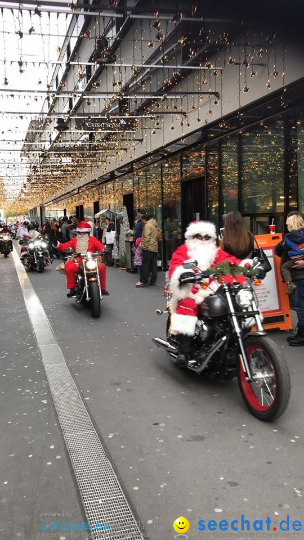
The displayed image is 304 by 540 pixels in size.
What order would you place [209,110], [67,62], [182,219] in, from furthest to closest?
[182,219] > [209,110] > [67,62]

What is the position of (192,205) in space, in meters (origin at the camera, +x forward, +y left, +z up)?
(15.49, -1.37, 2.19)

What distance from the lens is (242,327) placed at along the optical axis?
13.9ft

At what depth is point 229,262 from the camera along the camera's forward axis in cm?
431

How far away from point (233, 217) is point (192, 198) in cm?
962

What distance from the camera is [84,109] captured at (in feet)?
75.9

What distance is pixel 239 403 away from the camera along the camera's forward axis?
4.25m

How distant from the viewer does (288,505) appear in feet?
8.88

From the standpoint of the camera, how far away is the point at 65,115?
14961 millimetres

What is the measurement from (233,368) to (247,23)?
7.48 meters

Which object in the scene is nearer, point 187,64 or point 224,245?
point 224,245

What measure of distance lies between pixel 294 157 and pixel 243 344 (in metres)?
6.68

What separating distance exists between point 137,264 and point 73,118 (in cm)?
625

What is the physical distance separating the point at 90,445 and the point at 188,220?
1295 centimetres

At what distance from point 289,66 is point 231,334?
6.91 metres

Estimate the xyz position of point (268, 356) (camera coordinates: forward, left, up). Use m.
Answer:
(3.71, -0.95, -0.71)

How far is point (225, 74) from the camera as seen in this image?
11672 mm

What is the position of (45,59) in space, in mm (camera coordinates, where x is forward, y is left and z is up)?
(10234, 2382, 4720)

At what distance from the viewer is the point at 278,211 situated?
1023 centimetres

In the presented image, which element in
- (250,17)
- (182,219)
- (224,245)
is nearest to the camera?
(224,245)

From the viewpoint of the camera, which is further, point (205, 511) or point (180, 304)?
point (180, 304)

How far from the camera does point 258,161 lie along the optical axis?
10922 mm

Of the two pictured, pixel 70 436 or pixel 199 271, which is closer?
pixel 70 436
